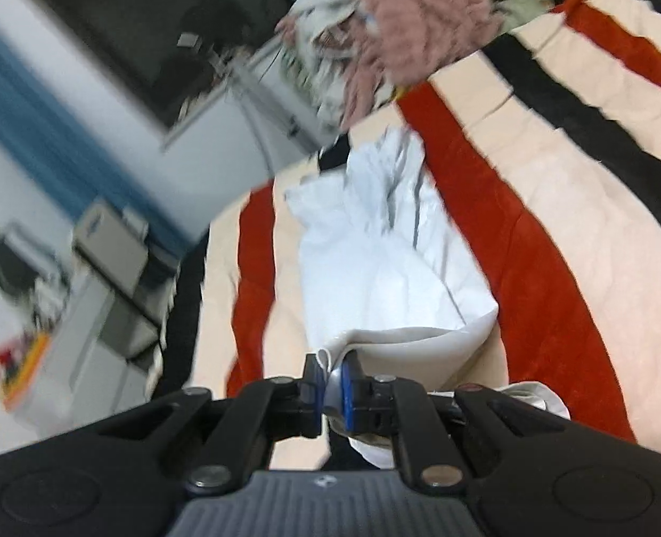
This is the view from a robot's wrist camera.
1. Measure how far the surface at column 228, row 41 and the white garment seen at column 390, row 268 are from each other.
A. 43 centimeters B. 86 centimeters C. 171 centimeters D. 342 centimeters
C
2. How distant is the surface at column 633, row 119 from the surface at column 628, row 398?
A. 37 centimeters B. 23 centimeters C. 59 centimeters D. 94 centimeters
A
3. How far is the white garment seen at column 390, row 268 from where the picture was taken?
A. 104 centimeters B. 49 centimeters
B
